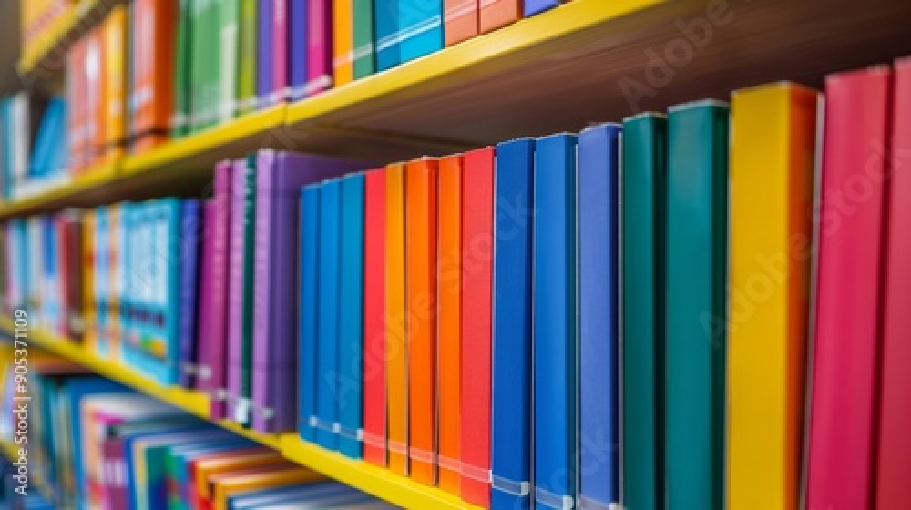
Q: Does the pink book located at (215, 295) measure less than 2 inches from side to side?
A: yep
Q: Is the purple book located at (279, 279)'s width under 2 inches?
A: yep
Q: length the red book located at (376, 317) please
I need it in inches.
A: 9 inches
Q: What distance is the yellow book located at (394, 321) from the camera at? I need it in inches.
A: 33 inches
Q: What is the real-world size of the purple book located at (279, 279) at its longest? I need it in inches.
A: 10 inches
